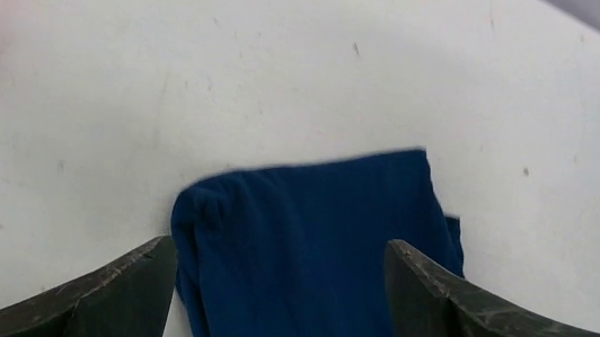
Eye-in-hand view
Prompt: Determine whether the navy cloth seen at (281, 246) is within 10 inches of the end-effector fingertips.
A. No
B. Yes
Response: B

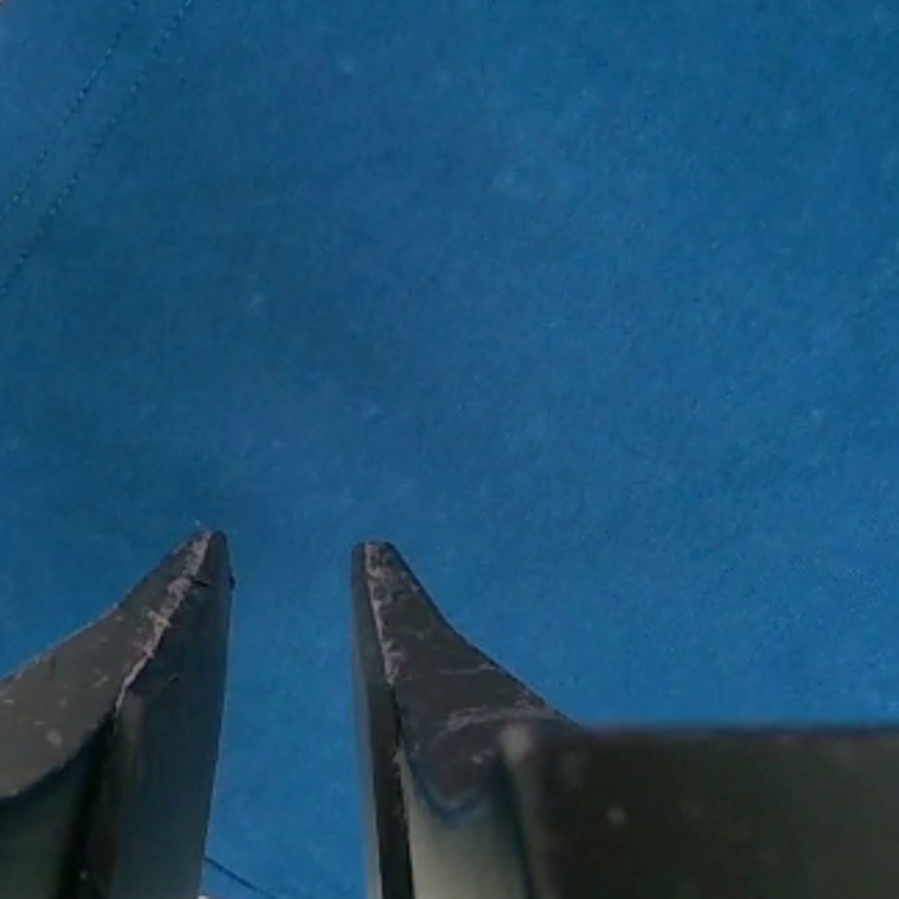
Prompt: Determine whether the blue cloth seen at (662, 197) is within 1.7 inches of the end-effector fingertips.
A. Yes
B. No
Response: B

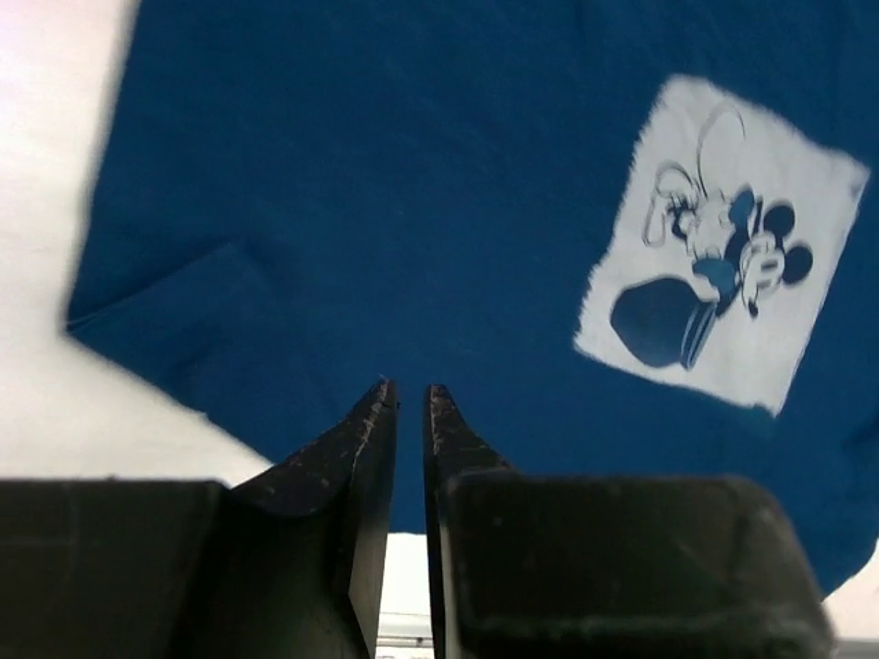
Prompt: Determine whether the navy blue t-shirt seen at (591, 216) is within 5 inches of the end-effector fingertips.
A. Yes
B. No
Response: B

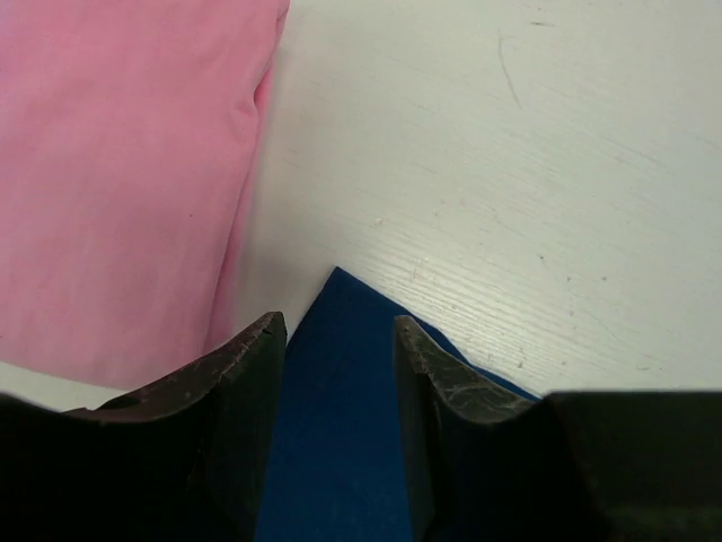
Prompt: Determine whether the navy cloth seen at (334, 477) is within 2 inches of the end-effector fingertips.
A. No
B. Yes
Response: A

